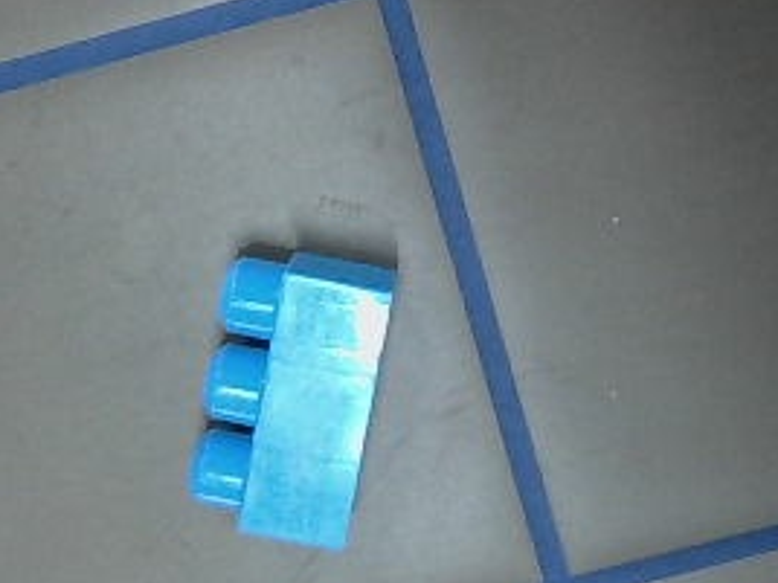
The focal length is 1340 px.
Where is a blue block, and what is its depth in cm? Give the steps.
Position in the image: (294, 395)
Edges: (262, 536), (315, 256)
Apparent size = √((315 - 262)² + (536 - 256)²) = 285 px
Physical size ≈ 9.9 cm
Depth = focal length × physical size / apparent size = 1340 × 9.9 / 285 = 46.5 cm
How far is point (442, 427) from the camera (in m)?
0.481
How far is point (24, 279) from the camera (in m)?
0.464
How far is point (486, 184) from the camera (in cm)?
46.4
